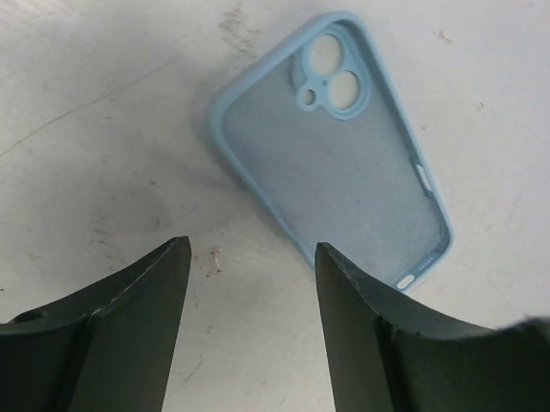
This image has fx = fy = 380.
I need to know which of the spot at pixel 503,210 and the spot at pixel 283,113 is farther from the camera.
the spot at pixel 503,210

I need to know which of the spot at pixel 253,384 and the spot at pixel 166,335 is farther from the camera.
the spot at pixel 253,384

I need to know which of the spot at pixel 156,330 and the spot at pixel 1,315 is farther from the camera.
the spot at pixel 1,315

